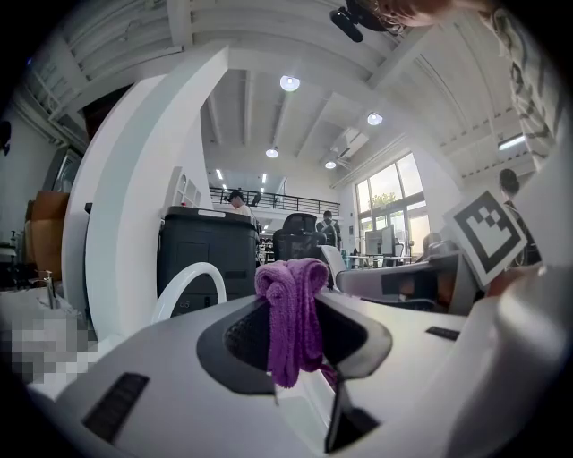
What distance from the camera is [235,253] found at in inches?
26.91

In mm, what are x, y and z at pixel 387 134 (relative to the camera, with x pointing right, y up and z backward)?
(3439, 3260, -3551)

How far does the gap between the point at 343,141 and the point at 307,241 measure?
514.3 centimetres

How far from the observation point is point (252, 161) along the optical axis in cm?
559.1

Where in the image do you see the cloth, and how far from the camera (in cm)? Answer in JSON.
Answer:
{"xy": [292, 313], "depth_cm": 8.6}

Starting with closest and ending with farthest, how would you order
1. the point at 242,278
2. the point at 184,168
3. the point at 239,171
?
the point at 242,278 < the point at 184,168 < the point at 239,171

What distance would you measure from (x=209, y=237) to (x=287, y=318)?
2.188 ft

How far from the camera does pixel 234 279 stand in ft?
2.149

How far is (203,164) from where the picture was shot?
2.589 meters

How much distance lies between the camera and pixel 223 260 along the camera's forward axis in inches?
25.25

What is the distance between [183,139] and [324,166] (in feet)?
22.255

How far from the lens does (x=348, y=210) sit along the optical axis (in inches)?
243.90

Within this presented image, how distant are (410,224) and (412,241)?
63.3 centimetres

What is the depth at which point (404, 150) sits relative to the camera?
3355 mm

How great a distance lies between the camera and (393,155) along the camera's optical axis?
3.758 m

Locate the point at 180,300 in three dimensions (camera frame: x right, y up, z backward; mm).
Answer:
(-523, -352, -507)

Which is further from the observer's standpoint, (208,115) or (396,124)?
(208,115)

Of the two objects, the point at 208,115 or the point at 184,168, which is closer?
the point at 184,168
